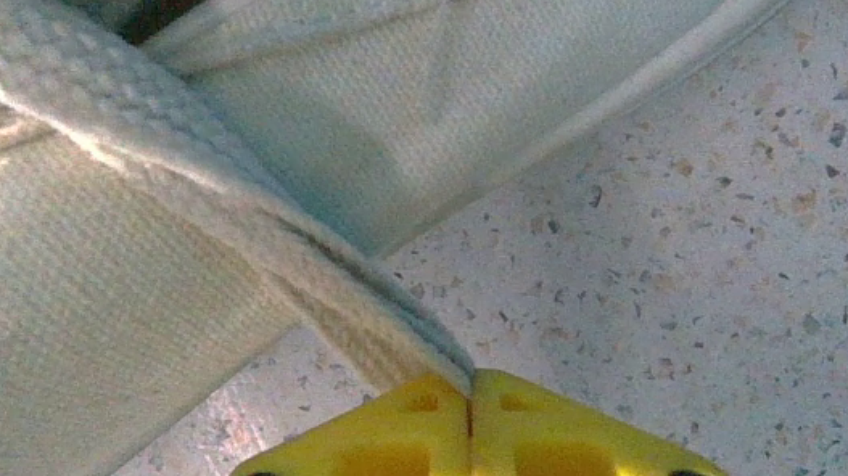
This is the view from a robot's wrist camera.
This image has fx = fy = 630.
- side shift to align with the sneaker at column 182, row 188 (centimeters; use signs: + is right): -3
